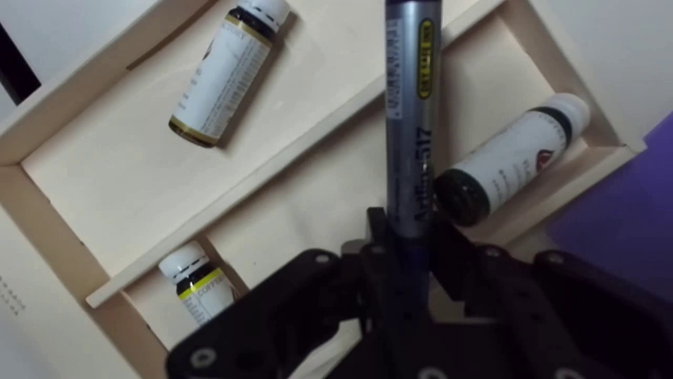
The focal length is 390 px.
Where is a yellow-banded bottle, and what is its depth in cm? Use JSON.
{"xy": [200, 284], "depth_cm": 19.4}
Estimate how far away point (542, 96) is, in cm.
18.4
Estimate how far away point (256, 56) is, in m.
0.182
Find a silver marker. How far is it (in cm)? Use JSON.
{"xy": [413, 116], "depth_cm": 12.9}
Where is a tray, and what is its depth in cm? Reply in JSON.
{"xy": [141, 189], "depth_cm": 20.6}
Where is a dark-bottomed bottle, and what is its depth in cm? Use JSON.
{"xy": [512, 157], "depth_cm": 15.2}
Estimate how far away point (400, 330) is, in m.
0.082
